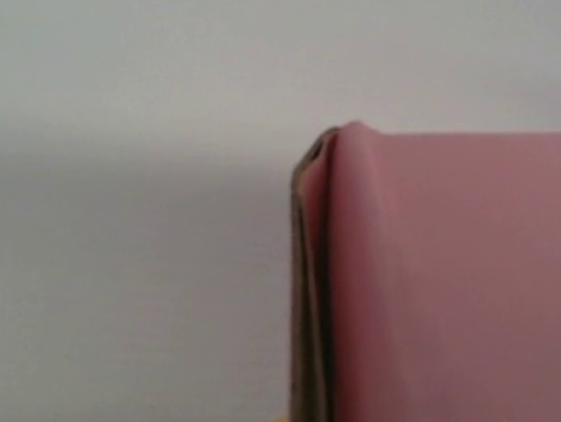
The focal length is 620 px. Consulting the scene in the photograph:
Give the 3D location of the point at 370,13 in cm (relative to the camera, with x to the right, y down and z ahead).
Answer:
(5.0, -10.8, 33.4)

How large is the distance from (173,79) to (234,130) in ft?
0.113

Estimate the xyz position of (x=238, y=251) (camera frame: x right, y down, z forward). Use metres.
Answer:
(-0.015, 0.015, 0.224)

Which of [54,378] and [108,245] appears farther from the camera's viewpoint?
[108,245]

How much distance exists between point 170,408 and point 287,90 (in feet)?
0.495

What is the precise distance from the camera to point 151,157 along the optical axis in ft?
0.775

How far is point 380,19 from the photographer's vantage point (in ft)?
1.093

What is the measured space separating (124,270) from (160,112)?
0.073m

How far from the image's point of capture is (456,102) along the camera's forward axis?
31.4 cm

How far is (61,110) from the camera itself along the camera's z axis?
9.31 inches

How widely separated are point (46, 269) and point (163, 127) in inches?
2.90

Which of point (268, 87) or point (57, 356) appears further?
point (268, 87)

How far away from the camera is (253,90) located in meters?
0.273

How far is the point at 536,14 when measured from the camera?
393 mm

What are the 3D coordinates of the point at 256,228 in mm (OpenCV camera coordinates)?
(-9, 6, 232)

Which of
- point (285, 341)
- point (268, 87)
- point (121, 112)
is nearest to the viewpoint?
point (285, 341)

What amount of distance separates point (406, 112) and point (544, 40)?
0.148m

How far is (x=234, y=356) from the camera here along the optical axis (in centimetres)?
20.2

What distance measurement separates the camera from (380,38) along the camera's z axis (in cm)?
32.4

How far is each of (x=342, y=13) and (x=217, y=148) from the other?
0.125 metres

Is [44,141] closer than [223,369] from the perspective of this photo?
No

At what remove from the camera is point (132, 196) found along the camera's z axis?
224mm

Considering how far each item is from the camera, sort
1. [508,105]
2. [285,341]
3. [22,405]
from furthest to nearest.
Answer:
[508,105]
[285,341]
[22,405]
